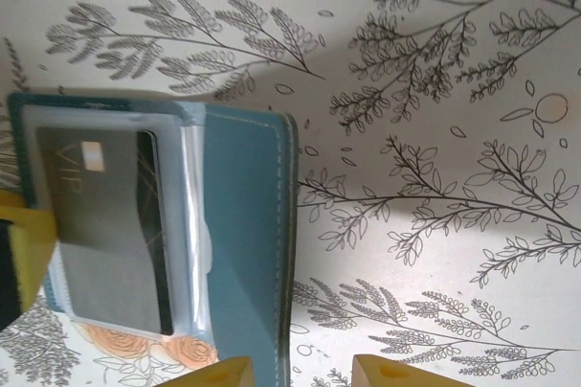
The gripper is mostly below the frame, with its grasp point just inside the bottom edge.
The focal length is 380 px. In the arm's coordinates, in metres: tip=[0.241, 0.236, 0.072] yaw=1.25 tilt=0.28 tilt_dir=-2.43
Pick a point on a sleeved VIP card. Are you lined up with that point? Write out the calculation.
Sleeved VIP card: pixel (100, 171)
Where the gripper would land: (337, 275)
Offset right in the picture ~ -0.091 m
Offset up in the picture ~ 0.042 m
Picture right, in the arm's axes = (cos(yaw), sin(yaw)) = (cos(1.25), sin(1.25)) = (0.315, 0.949)
Picture up, in the arm's axes = (-sin(yaw), cos(yaw)) = (-0.949, 0.315)
Move = offset right * picture right + offset up * picture up = -0.091 * (0.315, 0.949) + 0.042 * (-0.949, 0.315) = (-0.069, -0.073) m
Goal = tip + move = (0.241, 0.236) + (-0.069, -0.073) = (0.172, 0.163) m
Length of the move = sqrt((-0.069)**2 + (-0.073)**2) = 0.100 m
Lined up (within 0.02 m)? 0.100 >= 0.02, so no
